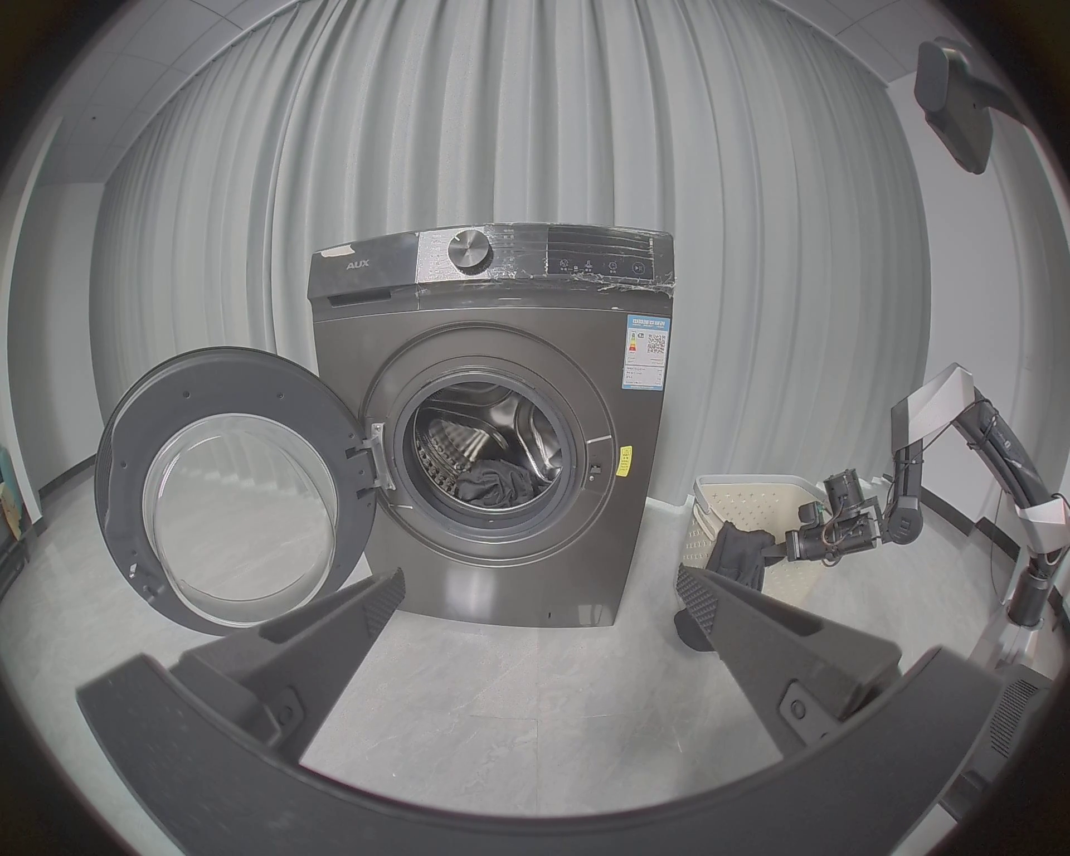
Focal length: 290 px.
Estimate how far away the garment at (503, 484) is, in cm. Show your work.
Actual span ≈ 17.2 cm
Endpoints: (456, 484), (532, 484)
Span in the image = 532 − 456 = 76 px
Depth = focal length × actual span ÷ span in the image = 290 × 17.2 ÷ 76 = 65.6 cm
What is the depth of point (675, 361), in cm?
97.4
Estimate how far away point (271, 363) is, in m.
0.308
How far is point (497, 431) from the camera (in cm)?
76.4
